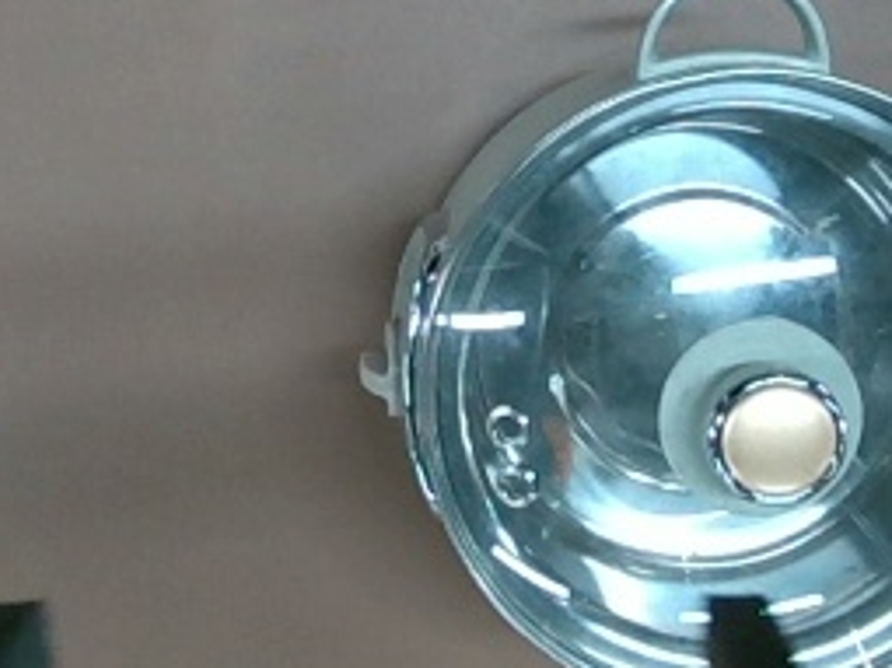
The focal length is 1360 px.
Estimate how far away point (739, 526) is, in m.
0.56
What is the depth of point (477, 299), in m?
0.50
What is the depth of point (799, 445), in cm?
43.7
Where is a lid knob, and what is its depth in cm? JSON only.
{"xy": [781, 431], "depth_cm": 43.6}
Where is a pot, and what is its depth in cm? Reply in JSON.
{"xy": [725, 337], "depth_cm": 46.2}
